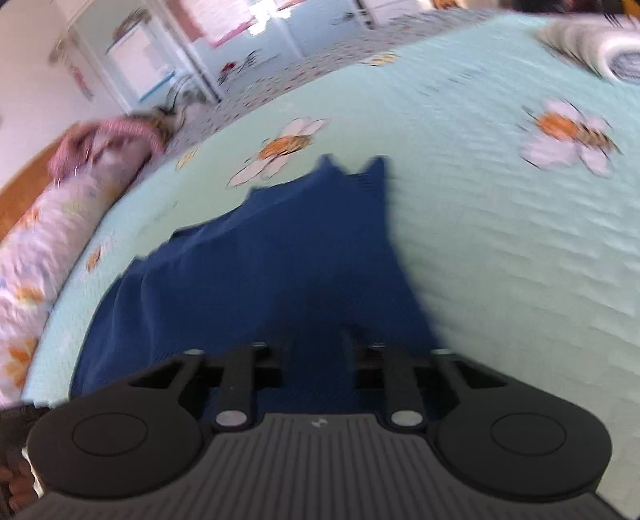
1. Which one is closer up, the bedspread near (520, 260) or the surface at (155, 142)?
I'd say the bedspread near (520, 260).
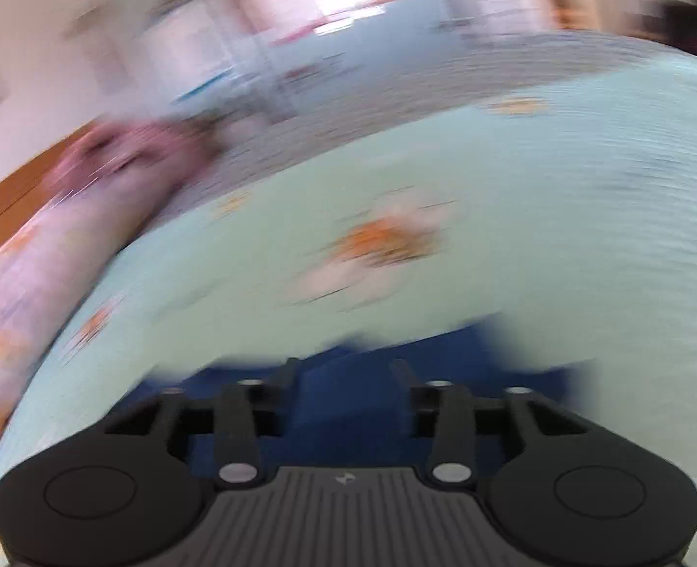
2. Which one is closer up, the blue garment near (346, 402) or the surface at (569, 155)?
I'd say the blue garment near (346, 402).
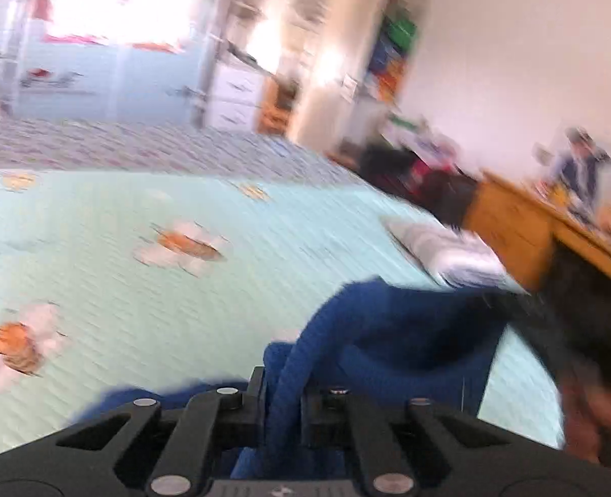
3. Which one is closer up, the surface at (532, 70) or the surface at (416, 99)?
I'd say the surface at (532, 70).
